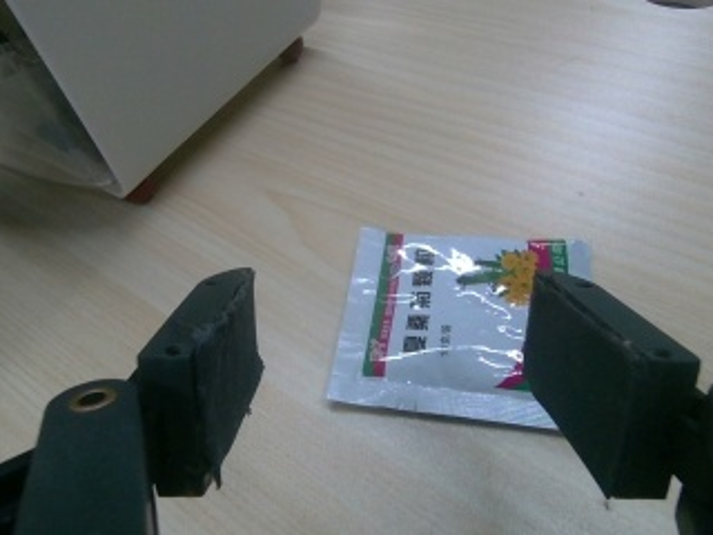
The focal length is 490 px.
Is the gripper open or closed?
It is open.

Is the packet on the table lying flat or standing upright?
The packet is lying flat on the table.

Could you tell me how far apart the spot at pixel <152, 76> and the point at <110, 161> really are?
roughly 0.036 meters

What's the depth to the spot at pixel <152, 76>?
roughly 0.182 meters

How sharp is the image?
Slightly soft and grainy.

Say which is nearer to the lens: the point at <455, 206> or the point at <602, 52>.
the point at <455, 206>

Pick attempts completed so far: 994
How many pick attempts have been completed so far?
So far, 994 pick attempts have been completed.

